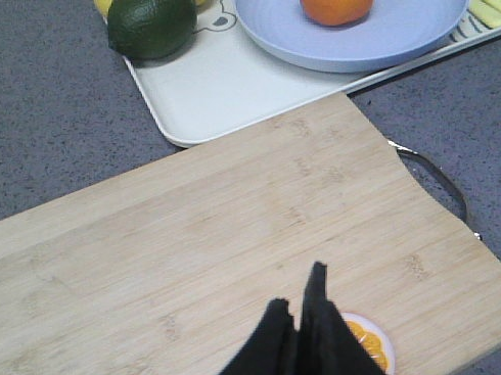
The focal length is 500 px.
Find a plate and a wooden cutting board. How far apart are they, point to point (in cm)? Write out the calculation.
Plate: at (400, 30), depth ≈ 49.4 cm
Wooden cutting board: at (125, 288), depth ≈ 31.7 cm
Gap in the image plane ≈ 30.9 cm
Depth gap = 49.4 - 31.7 = 17.7 cm
Straight-line distance = √(gap in the image plane² + depth gap²) = √(30.9² + 17.7²) = 35.6 cm
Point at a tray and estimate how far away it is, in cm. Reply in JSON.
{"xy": [222, 86], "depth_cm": 45.6}
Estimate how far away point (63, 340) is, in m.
0.297
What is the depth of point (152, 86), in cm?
46.0
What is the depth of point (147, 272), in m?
0.324
